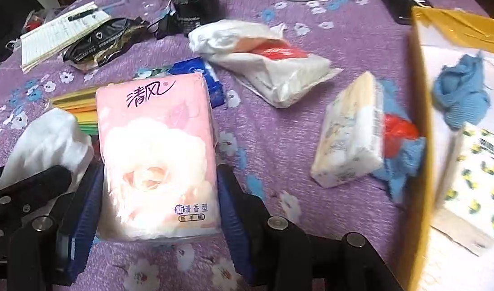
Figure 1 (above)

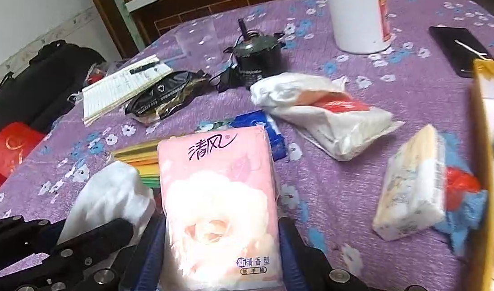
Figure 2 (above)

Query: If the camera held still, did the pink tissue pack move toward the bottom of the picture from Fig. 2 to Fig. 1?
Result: no
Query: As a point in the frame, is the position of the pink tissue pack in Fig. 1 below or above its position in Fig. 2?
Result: above
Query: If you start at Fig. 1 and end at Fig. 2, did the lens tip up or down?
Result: up
